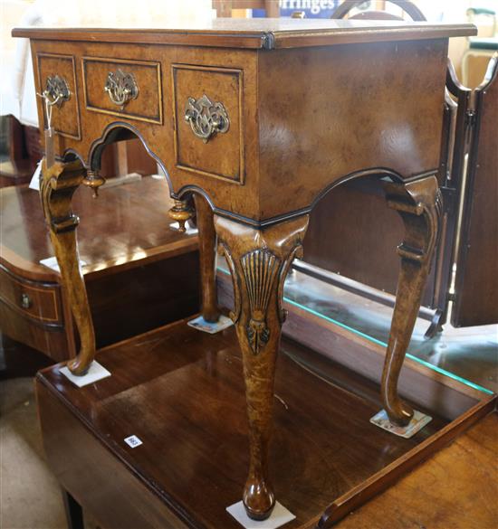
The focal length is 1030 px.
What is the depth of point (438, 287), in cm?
215.5
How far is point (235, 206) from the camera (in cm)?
158.4
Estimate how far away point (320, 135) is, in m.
1.587
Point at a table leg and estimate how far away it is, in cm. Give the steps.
Pixel: (258, 332)
Edges: (258, 519), (261, 229)
Size in the image = √((261 - 258)² + (519 - 229)²) = 290 px
Physical size ≈ 45.6 cm
Depth = focal length × physical size / size in the image = 1030 × 45.6 / 290 = 162.0 cm
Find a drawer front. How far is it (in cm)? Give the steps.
Pixel: (208, 121)
Edges: (200, 66), (216, 177)
Size in the image = √((216 - 200)² + (177 - 66)²) = 112 px
Physical size ≈ 17.4 cm
Depth = focal length × physical size / size in the image = 1030 × 17.4 / 112 = 160.0 cm
